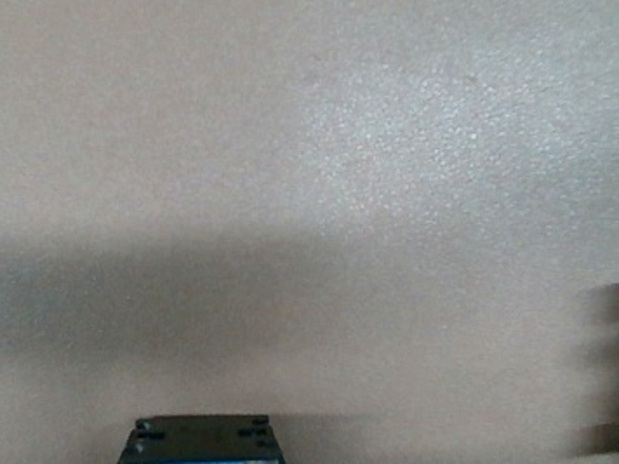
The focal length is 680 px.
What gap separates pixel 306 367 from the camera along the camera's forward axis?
0.522 ft

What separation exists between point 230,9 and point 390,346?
8.7 cm

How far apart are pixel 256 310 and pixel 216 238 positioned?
0.063ft

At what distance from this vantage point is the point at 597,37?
0.16 metres

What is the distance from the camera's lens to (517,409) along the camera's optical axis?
0.16m

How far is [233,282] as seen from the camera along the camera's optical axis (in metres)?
0.16

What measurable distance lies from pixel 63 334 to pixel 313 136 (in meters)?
0.08

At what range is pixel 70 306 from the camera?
15.7 cm

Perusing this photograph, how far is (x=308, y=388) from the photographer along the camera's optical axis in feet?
0.52

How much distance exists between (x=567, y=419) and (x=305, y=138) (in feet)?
0.30

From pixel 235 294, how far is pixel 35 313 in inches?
1.93

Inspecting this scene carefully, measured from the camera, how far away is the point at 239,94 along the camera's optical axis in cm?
15.7

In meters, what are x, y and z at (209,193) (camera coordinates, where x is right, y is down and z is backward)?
(-0.024, -0.009, -0.158)

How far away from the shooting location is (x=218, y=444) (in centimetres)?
14.2

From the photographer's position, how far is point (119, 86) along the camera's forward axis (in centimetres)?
15.6

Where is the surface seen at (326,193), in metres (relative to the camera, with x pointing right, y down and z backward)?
(0.004, -0.009, -0.158)

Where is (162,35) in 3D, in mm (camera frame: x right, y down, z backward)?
(-34, -46, -156)

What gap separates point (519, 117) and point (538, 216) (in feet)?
0.07
